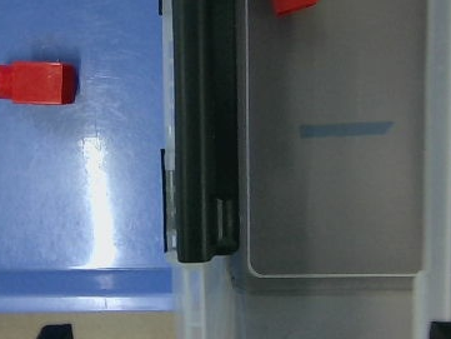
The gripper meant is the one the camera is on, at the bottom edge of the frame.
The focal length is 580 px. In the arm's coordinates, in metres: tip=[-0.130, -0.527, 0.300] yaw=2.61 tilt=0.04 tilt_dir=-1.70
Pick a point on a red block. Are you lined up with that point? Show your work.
Red block: pixel (24, 81)
Where the gripper would land: (238, 216)
Offset right in the picture ≈ -0.153 m
Offset up in the picture ≈ 0.071 m
Picture right, in the arm's axes = (cos(yaw), sin(yaw)) = (cos(2.61), sin(2.61)) = (-0.862, 0.507)
Picture up, in the arm's axes = (-sin(yaw), cos(yaw)) = (-0.507, -0.862)
Move = offset right * picture right + offset up * picture up = -0.153 * (-0.862, 0.507) + 0.071 * (-0.507, -0.862) = (0.096, -0.139) m
New position = tip + move = (-0.130, -0.527) + (0.096, -0.139) = (-0.034, -0.666) m
Length of the move = sqrt(0.096^2 + (-0.139)^2) = 0.169 m
Lined up (within 0.02 m)? 0.169 >= 0.02, so no
